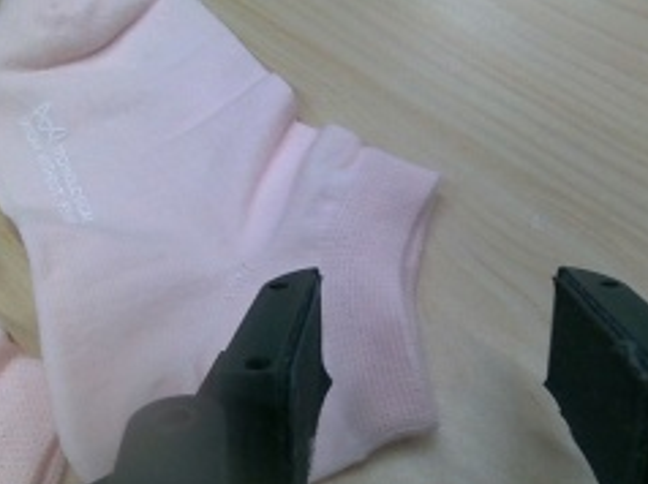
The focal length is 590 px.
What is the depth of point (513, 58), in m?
0.175
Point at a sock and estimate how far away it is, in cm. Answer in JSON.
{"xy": [175, 194], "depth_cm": 15.3}
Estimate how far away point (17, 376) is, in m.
0.125
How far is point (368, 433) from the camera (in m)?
0.119
